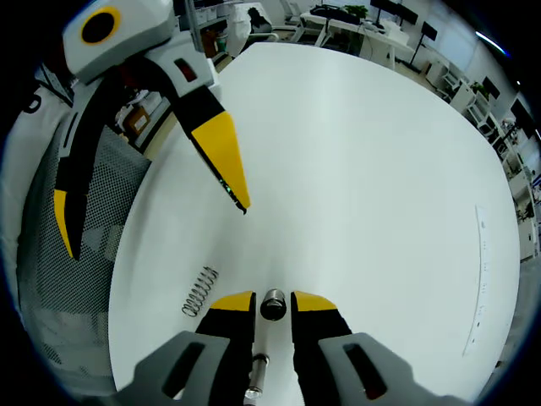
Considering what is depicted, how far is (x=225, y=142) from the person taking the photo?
7.7cm

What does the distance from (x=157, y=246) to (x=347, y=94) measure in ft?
1.237

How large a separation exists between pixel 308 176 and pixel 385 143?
0.475 feet

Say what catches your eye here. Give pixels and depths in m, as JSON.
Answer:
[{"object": "upright metal pin", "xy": [272, 305], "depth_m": 0.097}]

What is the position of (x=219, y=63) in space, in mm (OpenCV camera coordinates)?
(-745, -1988, 1738)

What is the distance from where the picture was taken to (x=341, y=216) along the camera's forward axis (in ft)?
0.575

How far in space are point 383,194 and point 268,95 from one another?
0.231m

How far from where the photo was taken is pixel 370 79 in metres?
0.294

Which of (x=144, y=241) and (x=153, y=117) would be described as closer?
(x=144, y=241)

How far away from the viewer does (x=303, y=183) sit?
18.9 cm

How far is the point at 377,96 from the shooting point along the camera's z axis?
0.265 m

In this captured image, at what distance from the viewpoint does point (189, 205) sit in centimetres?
18.1

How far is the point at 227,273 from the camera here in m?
0.156

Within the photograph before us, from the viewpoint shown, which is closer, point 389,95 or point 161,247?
point 161,247

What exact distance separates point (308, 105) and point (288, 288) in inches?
9.99

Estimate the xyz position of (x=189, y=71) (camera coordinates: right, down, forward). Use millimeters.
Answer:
(-49, -80, 71)

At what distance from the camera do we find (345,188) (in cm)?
18.7
